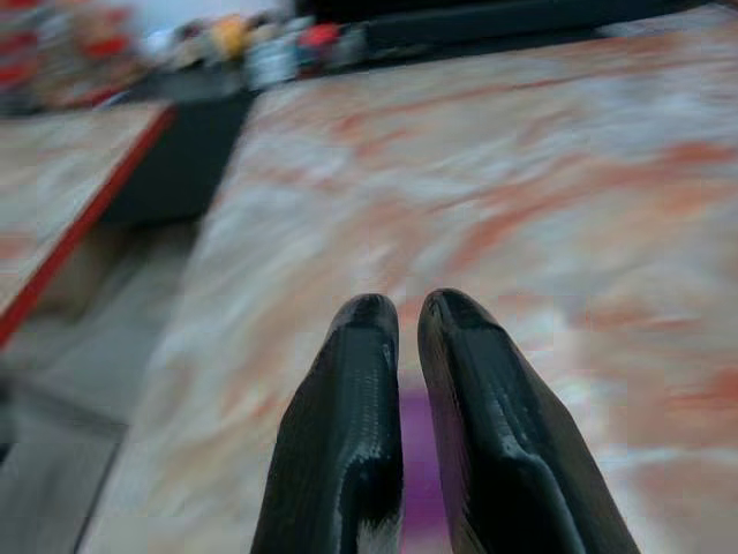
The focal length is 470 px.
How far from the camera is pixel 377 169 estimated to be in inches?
18.57

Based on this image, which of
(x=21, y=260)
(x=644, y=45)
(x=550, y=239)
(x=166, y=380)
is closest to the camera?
(x=166, y=380)

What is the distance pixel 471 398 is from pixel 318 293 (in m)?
0.283

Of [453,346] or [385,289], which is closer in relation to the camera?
[453,346]

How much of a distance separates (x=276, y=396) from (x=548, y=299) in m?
0.186

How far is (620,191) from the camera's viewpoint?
0.395 meters

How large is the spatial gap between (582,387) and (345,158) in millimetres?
339

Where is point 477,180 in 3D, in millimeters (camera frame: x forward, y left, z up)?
(434, -98, 90)

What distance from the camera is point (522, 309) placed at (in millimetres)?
306

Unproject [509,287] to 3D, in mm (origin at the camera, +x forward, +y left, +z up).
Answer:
(323, -95, -7)

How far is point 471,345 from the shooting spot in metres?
0.072

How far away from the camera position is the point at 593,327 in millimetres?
288

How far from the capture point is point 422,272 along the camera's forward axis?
1.133 feet

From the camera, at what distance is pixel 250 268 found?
37.6cm

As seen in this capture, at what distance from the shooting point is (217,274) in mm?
374

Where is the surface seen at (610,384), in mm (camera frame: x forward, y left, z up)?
(256, -132, -59)

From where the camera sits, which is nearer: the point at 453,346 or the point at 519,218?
the point at 453,346

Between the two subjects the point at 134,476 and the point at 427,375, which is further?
the point at 134,476

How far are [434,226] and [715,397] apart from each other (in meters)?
0.221

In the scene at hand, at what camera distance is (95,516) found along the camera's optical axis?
23.7 centimetres

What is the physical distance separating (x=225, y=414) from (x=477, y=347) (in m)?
0.237

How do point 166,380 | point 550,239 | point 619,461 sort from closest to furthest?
point 619,461 → point 166,380 → point 550,239

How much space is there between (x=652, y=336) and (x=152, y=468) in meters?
0.297
